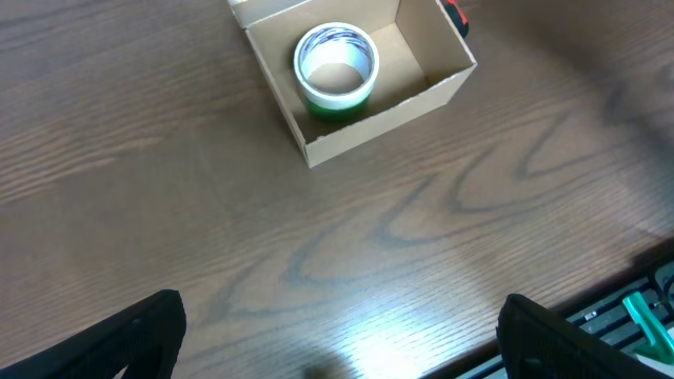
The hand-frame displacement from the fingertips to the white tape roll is 0 inches left, 2 inches up and 14 inches forward.
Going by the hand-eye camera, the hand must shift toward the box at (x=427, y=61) up.
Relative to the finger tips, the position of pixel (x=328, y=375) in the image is lower.
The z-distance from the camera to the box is 16 inches.
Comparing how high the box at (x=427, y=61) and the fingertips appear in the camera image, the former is higher.
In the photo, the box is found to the right of the gripper.
